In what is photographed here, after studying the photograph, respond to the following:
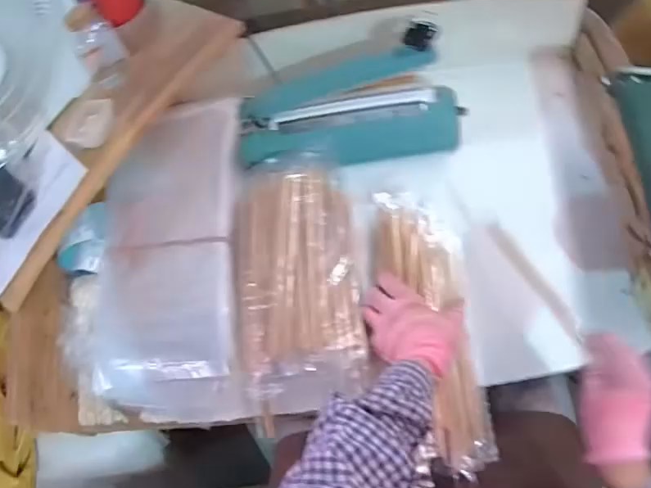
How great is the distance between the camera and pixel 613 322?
52.9 cm

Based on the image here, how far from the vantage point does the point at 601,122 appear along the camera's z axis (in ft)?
2.159

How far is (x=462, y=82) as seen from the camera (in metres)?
0.749

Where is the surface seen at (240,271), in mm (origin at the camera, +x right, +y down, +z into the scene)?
(-110, 35, 648)

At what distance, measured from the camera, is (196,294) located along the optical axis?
646 millimetres

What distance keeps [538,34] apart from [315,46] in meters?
0.343

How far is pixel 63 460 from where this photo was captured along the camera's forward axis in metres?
0.889

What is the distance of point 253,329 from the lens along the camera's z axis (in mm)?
617

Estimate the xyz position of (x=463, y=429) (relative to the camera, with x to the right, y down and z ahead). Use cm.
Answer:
(14.3, 20.2, 50.9)

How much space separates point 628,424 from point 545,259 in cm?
28.4

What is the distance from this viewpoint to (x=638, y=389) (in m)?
0.351

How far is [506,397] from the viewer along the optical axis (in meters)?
0.561

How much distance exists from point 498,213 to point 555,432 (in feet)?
0.946

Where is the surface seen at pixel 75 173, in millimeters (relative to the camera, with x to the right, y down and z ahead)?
(-351, -95, 631)

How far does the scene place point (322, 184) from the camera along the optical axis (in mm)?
659

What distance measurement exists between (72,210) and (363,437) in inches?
19.39

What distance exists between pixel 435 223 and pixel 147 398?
457 mm
